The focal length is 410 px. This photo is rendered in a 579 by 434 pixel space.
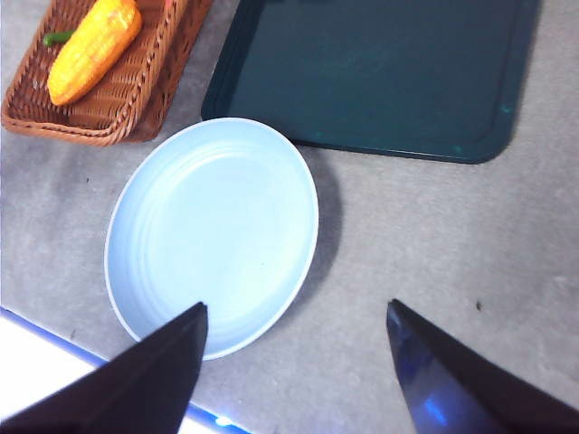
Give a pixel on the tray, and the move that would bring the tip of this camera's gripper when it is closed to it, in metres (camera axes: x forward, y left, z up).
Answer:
[380,76], offset (0.207, -0.067, 0.142)

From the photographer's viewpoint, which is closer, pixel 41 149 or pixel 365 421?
pixel 365 421

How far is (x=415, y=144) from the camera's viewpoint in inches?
11.79

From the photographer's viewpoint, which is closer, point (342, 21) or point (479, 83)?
point (479, 83)

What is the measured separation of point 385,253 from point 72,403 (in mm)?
241

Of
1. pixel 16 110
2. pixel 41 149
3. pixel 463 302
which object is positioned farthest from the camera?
pixel 41 149

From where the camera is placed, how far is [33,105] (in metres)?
0.435

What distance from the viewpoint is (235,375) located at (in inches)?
12.08

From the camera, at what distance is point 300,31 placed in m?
0.378

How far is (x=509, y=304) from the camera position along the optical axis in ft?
0.824

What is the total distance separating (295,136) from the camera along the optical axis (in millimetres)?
345

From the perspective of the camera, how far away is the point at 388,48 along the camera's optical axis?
1.099 feet

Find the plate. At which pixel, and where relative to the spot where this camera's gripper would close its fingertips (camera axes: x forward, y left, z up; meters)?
(213, 231), offset (0.228, 0.073, 0.016)

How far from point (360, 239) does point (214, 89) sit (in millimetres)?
212

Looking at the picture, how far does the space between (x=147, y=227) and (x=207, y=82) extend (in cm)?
15.7

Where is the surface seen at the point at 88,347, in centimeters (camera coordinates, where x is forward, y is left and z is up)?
(36.9, 18.8, -11.9)

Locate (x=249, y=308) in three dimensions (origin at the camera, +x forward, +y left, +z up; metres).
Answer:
(0.313, 0.036, -0.072)

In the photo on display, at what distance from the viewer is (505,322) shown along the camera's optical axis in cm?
24.9

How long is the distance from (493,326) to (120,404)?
0.236m
